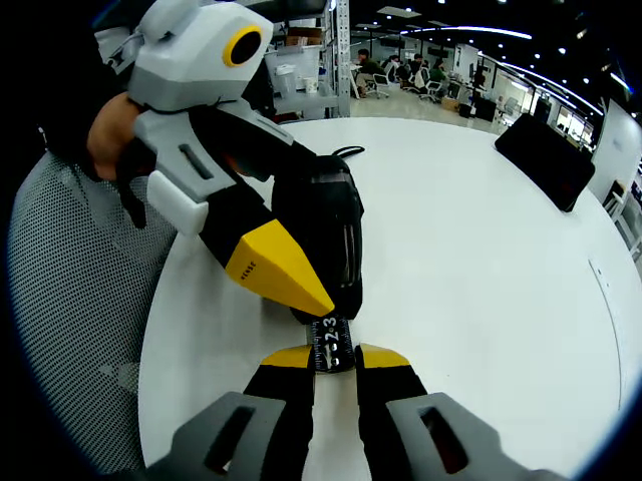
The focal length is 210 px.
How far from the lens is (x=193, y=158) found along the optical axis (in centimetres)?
7.4

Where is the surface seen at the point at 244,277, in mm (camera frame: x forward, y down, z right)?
(81, 12, -34)

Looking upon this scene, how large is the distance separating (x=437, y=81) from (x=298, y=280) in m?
5.28

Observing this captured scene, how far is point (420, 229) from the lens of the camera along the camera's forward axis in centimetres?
18.7

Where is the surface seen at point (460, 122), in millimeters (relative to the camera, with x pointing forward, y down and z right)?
(2642, -2108, 2248)

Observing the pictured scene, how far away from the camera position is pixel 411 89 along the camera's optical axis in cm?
370.0

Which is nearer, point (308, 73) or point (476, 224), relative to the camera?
point (476, 224)

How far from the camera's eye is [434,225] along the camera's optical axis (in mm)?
190

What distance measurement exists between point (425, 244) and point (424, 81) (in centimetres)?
520.7

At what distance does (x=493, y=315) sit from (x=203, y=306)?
0.23 m

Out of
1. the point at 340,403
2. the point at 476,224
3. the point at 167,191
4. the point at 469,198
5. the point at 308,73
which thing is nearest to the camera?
the point at 167,191

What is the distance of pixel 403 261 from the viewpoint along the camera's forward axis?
0.546 feet

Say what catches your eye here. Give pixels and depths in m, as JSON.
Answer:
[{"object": "short blade", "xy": [332, 345], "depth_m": 0.110}, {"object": "black tape measure", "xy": [326, 229], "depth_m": 0.098}]

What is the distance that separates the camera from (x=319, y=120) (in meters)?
0.40

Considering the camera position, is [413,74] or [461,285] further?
[413,74]

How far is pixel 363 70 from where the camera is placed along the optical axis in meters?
3.31

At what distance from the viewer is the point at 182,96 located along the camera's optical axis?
0.221 feet

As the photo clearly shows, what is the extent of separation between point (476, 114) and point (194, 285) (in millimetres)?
5043
